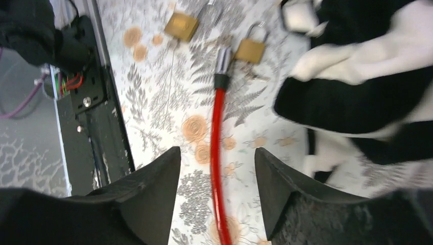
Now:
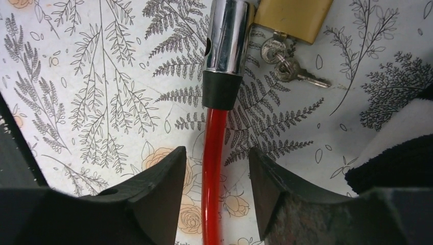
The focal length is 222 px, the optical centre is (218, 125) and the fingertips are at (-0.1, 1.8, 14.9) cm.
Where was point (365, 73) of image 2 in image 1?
[281, 75]
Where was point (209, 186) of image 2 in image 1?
[214, 132]
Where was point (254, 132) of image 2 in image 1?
[236, 104]
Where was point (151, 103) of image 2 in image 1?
[189, 95]
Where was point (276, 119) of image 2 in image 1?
[245, 97]
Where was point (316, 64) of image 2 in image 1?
[261, 73]
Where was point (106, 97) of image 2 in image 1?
[169, 94]
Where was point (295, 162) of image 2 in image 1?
[255, 116]
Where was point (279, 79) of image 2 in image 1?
[246, 80]
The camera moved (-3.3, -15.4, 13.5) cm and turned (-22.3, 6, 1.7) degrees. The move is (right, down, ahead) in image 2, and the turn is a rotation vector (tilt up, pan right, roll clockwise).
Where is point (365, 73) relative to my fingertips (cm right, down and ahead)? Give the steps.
Match in image 1: (281, 75)
Lens distortion: small
Without the rotation = (281, 75) rotated by (22.3, -6, -1.7) degrees = (262, -29)
Shift in x = 262 − 365 = -103 px
Pixels from centre = 262 − 218 = 44 px
Depth = (focal length × move right − pixels from centre × move ahead) ÷ shift = (222 × (-3.3) − 44 × 13.5) ÷ (-103) = (-732.6 − 594) ÷ (-103) = -1326.6 ÷ (-103) = 12.9 cm
Right of the camera ≈ 8.7 cm
Down from the camera ≈ -3.0 cm
From the fingertips = (right, down, depth) − fingertips = (8.7, -3.0, 12.9) − (-0.1, 1.8, 14.9) = (8.8, -4.8, -2.0) cm
Between the fingers? no
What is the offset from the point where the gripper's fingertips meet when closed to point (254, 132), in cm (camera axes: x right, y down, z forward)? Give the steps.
Match in image 1: (236, 104)
Lens distortion: small
Without the rotation = (236, 104) rotated by (22.3, -6, -1.7) degrees = (211, 8)
Shift in y = 8 − 132 = -124 px
Pixels from centre = 8 − 125 = -117 px
Depth = (focal length × move down − pixels from centre × move ahead) ÷ shift = (222 × (-15.4) − (-117) × 13.5) ÷ (-124) = (-3418.8 − (-1579.5)) ÷ (-124) = -1839.3 ÷ (-124) = 14.8 cm
Right of the camera = (x − centre x) × depth ÷ focal length = (254 − 218) × 14.8 ÷ 222 = 2.4 cm
Down from the camera = (y − centre y) × depth ÷ focal length = (132 − 125) × 14.8 ÷ 222 = 0.5 cm
From the fingertips = (right, down, depth) − fingertips = (2.4, 0.5, 14.8) − (-0.1, 1.8, 14.9) = (2.5, -1.3, -0.1) cm
Between the fingers? maybe
